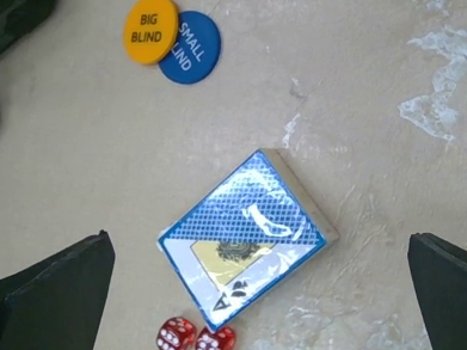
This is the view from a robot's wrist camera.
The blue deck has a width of 64 mm.
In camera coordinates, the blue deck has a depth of 295 mm.
